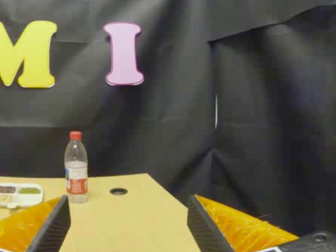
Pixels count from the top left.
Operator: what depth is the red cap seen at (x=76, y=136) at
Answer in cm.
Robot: 62.1
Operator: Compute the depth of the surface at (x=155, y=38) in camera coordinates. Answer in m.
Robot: 1.036
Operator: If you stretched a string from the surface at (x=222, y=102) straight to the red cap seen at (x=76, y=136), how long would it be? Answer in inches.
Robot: 27.1
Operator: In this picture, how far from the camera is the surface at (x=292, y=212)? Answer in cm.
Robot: 71.2
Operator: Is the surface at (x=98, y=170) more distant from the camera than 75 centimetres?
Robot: yes
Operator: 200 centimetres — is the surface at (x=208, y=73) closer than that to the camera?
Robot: yes
